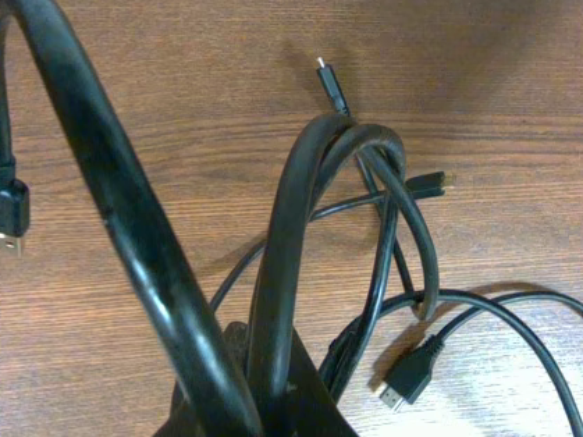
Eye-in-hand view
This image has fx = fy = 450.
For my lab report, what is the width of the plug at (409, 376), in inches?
Around 0.8 inches, I'd say.

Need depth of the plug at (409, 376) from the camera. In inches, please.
Estimated at 11.0 inches.

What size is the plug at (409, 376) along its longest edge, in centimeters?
Around 5.2 centimeters long.

